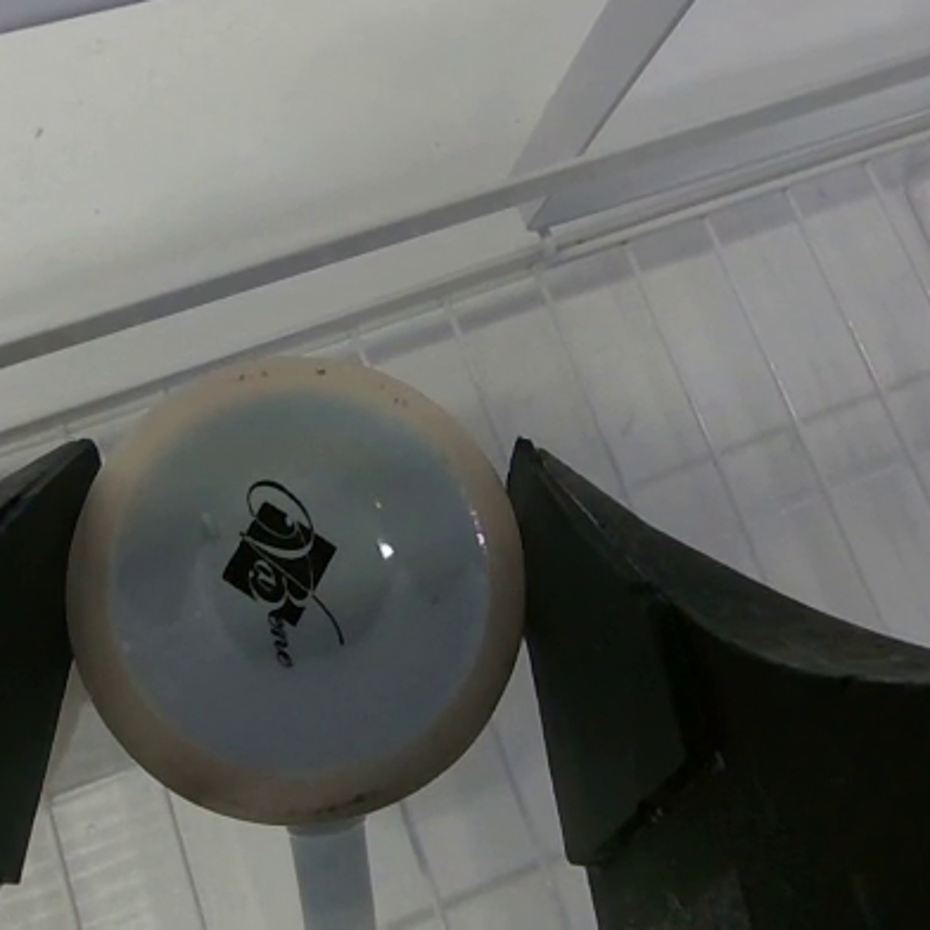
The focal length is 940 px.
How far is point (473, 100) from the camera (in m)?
0.314
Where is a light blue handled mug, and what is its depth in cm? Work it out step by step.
Location: (297, 599)
Edges: (182, 795), (409, 389)
Span in pixels = √((409 - 182)² + (795 - 389)²) = 465 px
True span ≈ 6.5 cm
Depth = focal length · true span / span in pixels = 940 · 6.5 / 465 = 13.1 cm
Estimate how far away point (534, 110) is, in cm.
31.5
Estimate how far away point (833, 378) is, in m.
0.298
